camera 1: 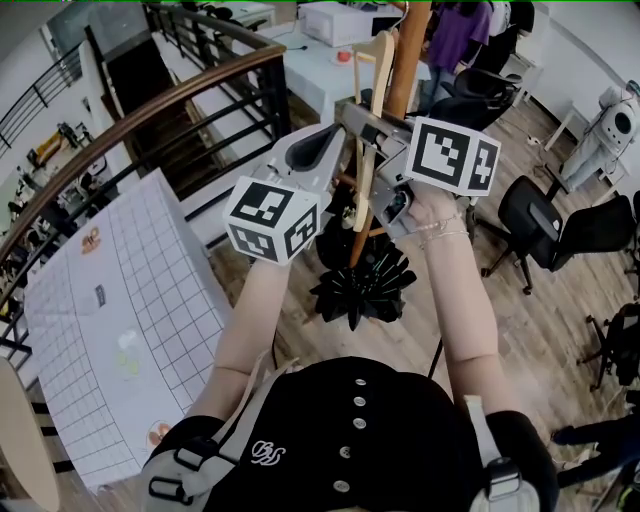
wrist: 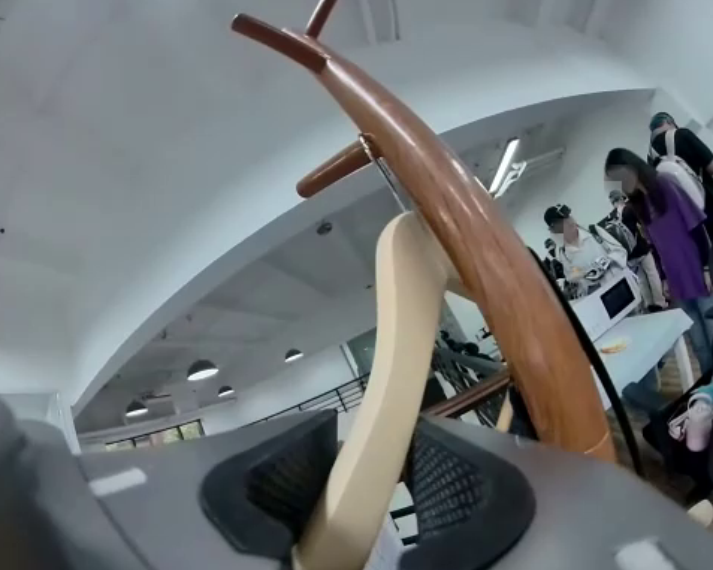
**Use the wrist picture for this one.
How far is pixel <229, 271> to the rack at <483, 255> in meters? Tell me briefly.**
Approximately 1.48 metres.

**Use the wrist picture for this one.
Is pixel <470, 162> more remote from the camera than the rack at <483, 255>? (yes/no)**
yes

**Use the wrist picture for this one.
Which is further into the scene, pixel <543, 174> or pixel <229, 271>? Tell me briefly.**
It would be pixel <543, 174>.

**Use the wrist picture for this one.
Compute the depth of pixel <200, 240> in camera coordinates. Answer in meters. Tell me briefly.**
Maybe 1.27 metres.

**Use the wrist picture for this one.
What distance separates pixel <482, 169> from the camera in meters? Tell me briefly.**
I'd estimate 3.44 metres.

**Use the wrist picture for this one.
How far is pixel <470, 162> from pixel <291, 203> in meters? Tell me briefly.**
approx 3.39 metres

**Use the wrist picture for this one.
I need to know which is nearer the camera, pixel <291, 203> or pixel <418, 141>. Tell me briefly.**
It's pixel <418, 141>.

